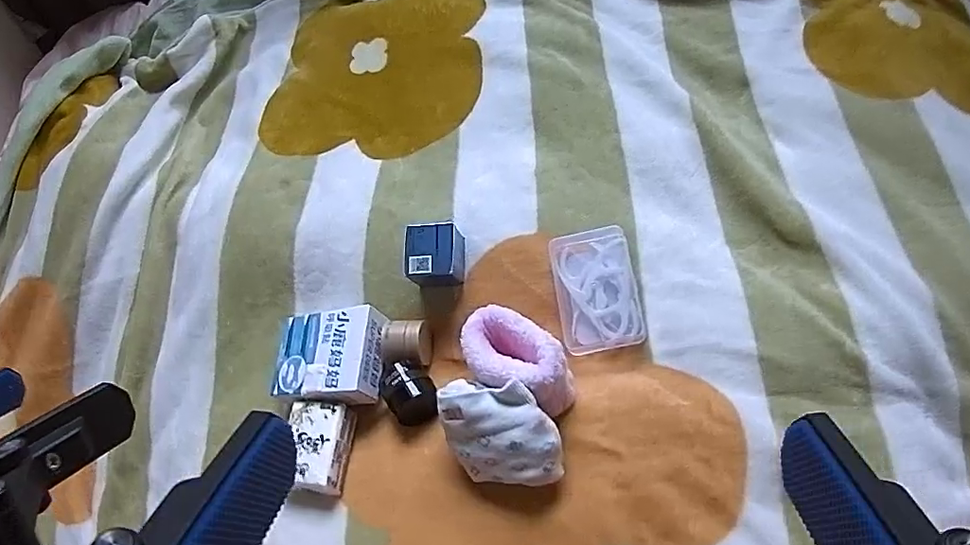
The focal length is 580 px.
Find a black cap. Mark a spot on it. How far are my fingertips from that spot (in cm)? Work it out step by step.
Where the fingertips would meet: at (539, 415), depth ≈ 12.9 cm
Black cap: at (410, 393), depth ≈ 37.0 cm
Forward = object depth - fingertip depth = 37.0 - 12.9 = 24.1 cm
Right of the fingertips ≈ -8.3 cm
Down from the fingertips ≈ 5.4 cm
Distance = √(forward² + right² + down²) = √(24.1² + (-8.3)² + 5.4²) = 26.1 cm
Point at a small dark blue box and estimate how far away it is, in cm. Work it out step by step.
Pixel: (431, 247)
Edges: (434, 222), (434, 285)
Size in the image = 285 - 222 = 63 px
Real size ≈ 4.4 cm
Distance = focal length · real size / size in the image = 580 · 4.4 / 63 = 40.5 cm
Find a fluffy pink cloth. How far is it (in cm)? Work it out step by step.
Pixel: (504, 345)
Edges: (461, 331), (574, 383)
Size in the image = √((574 - 461)² + (383 - 331)²) = 124 px
Real size ≈ 7.7 cm
Distance = focal length · real size / size in the image = 580 · 7.7 / 124 = 36.0 cm
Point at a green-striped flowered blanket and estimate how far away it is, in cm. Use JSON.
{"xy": [930, 196], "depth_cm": 38.1}
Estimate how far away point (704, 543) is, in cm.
29.7
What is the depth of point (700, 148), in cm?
45.7
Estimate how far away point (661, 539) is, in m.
0.306
